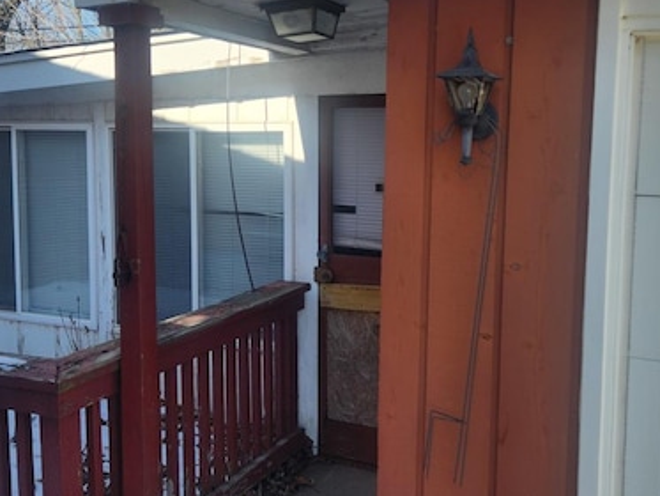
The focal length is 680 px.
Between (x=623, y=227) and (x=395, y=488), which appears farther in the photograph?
(x=395, y=488)

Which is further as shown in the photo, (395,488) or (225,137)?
(225,137)

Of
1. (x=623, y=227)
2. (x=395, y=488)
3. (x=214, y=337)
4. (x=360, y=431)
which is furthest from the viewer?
(x=360, y=431)

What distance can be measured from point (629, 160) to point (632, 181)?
6 cm

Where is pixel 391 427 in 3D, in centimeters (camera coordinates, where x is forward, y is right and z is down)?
(225, 21, 59)

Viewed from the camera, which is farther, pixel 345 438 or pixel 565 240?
pixel 345 438

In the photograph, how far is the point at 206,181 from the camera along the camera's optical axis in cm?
435

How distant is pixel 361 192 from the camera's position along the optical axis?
3714 mm

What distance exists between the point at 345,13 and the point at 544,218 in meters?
1.55

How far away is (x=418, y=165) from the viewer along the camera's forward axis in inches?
82.7

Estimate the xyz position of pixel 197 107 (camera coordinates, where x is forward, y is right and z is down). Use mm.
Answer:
(4282, -840, -898)

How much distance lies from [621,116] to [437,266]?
27.4 inches

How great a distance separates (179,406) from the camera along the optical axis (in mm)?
3043

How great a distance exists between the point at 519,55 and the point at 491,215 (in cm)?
47

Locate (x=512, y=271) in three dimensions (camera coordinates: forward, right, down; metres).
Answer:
(2.00, 0.54, 0.07)

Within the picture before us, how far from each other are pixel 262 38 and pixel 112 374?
161cm

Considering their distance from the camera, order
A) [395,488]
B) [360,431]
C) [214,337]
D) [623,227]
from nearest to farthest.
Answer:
[623,227] → [395,488] → [214,337] → [360,431]

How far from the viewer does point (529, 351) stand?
2.01 meters

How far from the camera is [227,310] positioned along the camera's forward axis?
127 inches

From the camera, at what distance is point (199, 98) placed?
4254mm

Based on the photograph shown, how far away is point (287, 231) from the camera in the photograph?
3.93m

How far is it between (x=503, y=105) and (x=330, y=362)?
2236 millimetres

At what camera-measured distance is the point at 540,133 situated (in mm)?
1912
